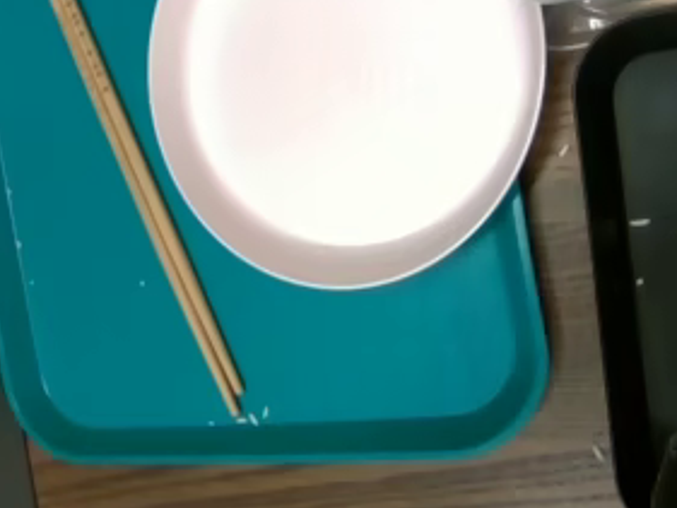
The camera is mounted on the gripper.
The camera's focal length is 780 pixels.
pixel <632, 220> range from camera = 309 mm
pixel <145, 302> camera depth = 409 mm
est. distance pixel <145, 302> to pixel <632, 220> = 239 mm
depth reading for pixel <646, 90> = 300 mm
depth of pixel <307, 34> = 349 mm
pixel <140, 487>/pixel <230, 58> closer to camera = pixel <230, 58>
pixel <369, 275> depth from viewpoint = 345 mm
